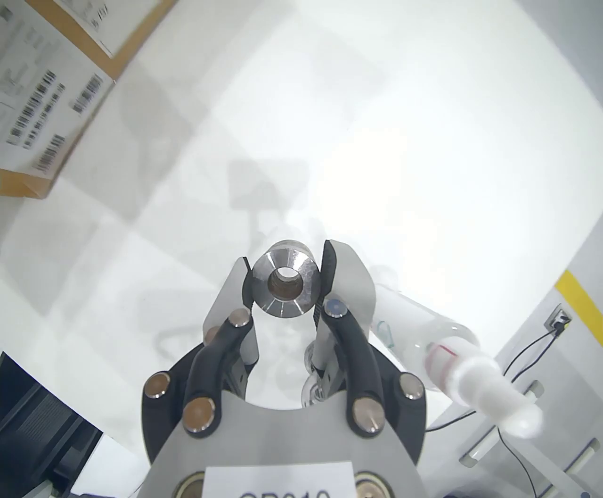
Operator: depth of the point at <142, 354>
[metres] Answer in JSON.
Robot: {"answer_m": 0.214}
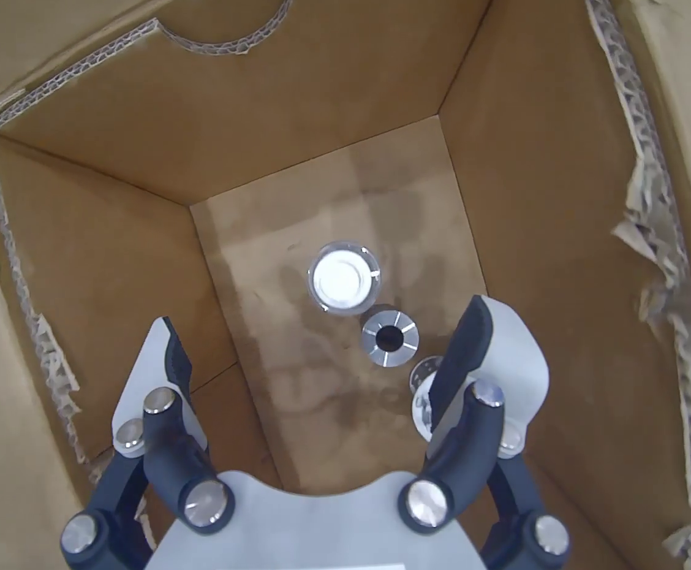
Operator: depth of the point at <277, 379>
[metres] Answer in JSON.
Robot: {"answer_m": 0.258}
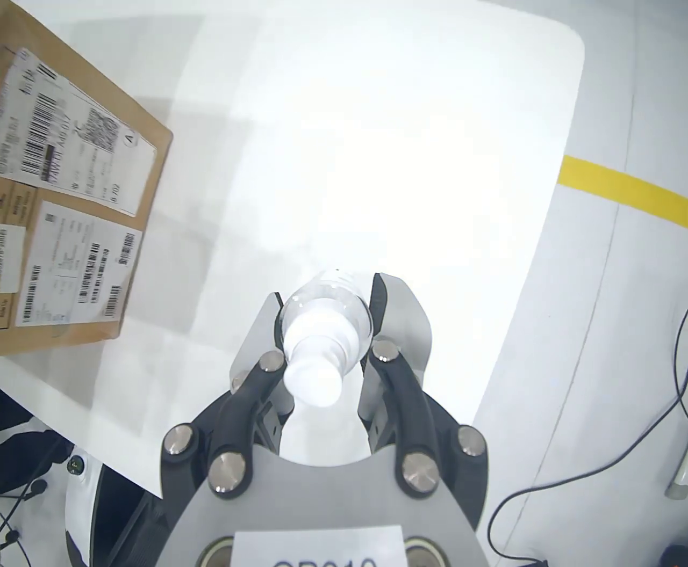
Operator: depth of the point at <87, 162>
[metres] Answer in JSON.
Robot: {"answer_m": 0.205}
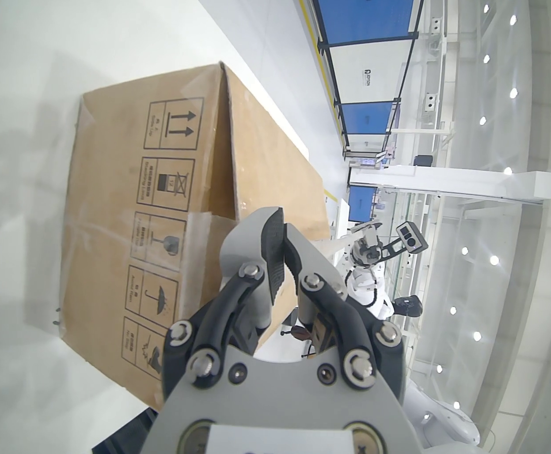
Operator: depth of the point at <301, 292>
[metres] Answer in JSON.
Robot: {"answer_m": 0.086}
